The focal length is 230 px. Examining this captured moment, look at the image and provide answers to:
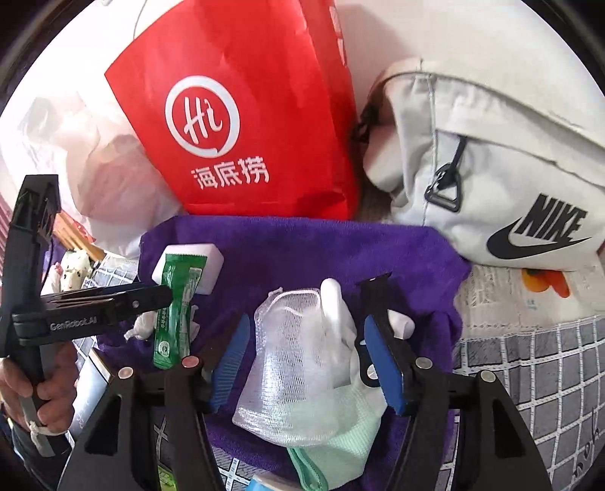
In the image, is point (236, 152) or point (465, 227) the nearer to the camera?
point (465, 227)

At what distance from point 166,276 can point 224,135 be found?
15.4cm

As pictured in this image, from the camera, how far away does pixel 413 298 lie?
16.6cm

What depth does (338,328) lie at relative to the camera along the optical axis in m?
0.15

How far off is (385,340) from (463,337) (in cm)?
12.4

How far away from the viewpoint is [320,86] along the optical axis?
0.435 ft

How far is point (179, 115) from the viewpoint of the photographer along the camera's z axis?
0.17 m

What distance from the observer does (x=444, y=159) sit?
0.15 meters

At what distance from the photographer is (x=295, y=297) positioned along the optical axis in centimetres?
16.6

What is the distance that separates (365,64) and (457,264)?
231 mm

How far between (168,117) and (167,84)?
0.122 ft

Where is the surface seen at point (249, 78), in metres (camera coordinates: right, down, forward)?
(-0.043, -0.133, 0.132)

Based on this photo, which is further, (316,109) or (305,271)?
(305,271)

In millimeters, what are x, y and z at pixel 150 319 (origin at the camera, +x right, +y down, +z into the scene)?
(-171, 68, 206)

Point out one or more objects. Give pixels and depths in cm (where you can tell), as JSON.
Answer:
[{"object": "red paper bag", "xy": [245, 113], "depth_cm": 15.7}, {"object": "grey Nike bag", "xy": [491, 170], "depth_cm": 12.7}, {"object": "white mesh pouch", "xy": [294, 363]}, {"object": "mint cuff", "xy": [340, 427], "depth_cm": 11.1}, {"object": "black strap", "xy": [372, 290], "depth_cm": 17.7}]

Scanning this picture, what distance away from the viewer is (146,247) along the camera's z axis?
0.851 ft

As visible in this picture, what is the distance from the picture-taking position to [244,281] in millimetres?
234

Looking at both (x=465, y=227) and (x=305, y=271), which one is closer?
(x=465, y=227)
